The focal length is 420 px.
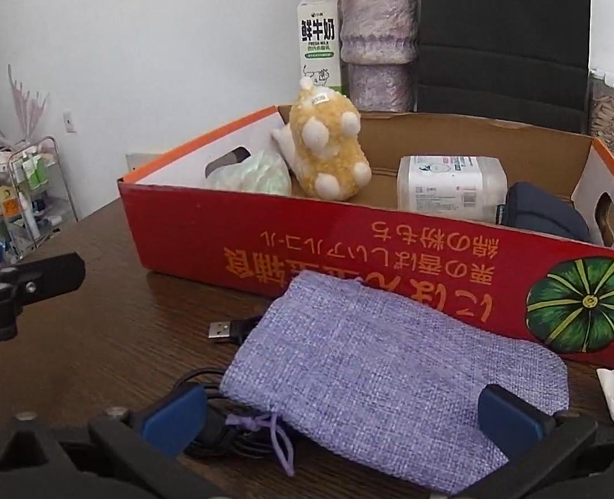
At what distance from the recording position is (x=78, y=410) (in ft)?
0.618

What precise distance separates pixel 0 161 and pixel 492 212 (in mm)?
1833

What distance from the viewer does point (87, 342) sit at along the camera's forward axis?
0.779ft

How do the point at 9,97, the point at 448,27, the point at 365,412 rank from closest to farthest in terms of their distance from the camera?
1. the point at 365,412
2. the point at 448,27
3. the point at 9,97

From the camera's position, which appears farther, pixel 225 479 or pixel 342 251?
pixel 342 251

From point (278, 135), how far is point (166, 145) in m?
0.859

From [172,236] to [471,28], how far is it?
1.696ft

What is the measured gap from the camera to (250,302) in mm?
255

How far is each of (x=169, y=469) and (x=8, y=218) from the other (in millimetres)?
2072

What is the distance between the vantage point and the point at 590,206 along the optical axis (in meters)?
0.283

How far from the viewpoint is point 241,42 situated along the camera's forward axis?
0.864 meters

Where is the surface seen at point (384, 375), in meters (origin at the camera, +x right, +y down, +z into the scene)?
(0.029, 0.048, 0.153)

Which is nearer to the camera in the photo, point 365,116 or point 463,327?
point 463,327

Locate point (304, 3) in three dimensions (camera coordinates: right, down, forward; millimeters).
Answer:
(-14, -437, 647)

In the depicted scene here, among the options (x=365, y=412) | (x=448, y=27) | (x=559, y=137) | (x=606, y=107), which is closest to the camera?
(x=365, y=412)

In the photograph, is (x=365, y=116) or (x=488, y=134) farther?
(x=365, y=116)

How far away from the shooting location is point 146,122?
1161 millimetres

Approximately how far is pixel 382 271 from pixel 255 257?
0.248ft

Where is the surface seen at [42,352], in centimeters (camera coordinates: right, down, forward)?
(-17.8, 6.3, 23.1)

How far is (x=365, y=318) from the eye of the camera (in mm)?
178

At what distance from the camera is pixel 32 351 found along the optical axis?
9.18 inches

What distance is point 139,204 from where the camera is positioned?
10.31 inches

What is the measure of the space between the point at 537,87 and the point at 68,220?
184.2 centimetres
